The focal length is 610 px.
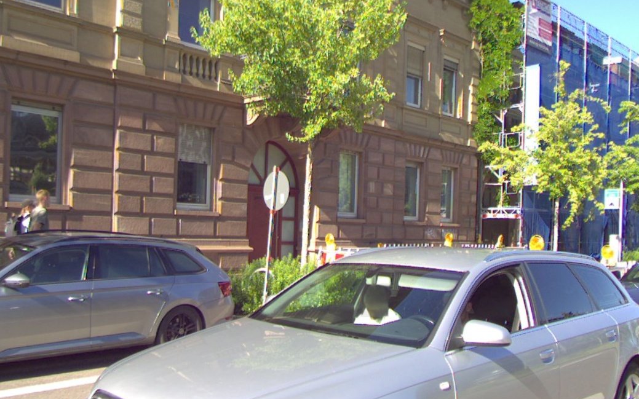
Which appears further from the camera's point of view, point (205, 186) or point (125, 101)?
point (205, 186)

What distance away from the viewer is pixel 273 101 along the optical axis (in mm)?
10937

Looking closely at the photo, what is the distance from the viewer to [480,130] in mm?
22938

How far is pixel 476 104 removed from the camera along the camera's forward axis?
899 inches

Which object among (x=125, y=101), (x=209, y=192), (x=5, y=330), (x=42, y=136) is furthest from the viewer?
(x=209, y=192)

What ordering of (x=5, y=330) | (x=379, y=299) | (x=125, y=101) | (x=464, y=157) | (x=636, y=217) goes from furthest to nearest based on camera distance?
(x=636, y=217)
(x=464, y=157)
(x=125, y=101)
(x=5, y=330)
(x=379, y=299)

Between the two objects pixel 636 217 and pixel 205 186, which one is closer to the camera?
pixel 205 186

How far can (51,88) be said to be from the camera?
450 inches

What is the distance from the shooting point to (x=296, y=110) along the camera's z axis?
35.1 feet

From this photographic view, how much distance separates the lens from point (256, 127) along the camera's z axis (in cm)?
1511

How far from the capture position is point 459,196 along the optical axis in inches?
875

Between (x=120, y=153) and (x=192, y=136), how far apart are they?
2071mm

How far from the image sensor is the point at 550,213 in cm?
2359

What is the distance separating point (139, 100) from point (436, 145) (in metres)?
11.3

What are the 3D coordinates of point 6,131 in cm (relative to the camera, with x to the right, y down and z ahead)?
(-575, -121, 1078)

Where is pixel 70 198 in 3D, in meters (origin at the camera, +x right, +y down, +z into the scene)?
(-4.93, -0.03, 11.68)

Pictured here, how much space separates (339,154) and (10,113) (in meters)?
9.00

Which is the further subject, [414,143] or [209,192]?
[414,143]

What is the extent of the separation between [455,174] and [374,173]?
196 inches

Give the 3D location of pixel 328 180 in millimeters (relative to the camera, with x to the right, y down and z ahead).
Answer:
(225, -493, 17014)

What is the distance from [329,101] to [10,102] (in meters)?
5.87

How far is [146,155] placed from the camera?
42.0ft

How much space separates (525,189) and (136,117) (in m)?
14.6
